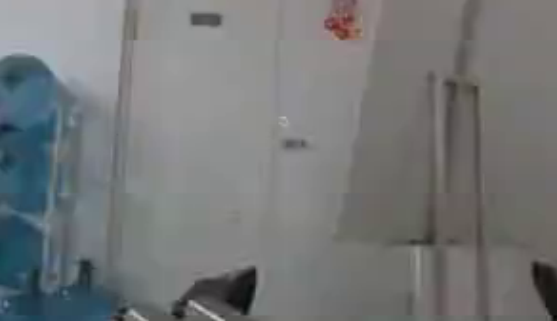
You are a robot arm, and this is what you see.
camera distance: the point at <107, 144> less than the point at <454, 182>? nope
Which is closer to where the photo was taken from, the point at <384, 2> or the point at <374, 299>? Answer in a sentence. The point at <384, 2> is the nearer one.
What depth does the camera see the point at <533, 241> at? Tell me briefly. Maybe 1.57 metres.
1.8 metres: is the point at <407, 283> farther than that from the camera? yep
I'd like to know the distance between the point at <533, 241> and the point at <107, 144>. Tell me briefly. About 2.69 metres, straight-line.
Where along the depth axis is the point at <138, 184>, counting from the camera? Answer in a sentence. The point at <138, 184> sits about 3.70 metres away.
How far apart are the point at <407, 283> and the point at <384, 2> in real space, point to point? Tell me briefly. About 2.66 metres apart.
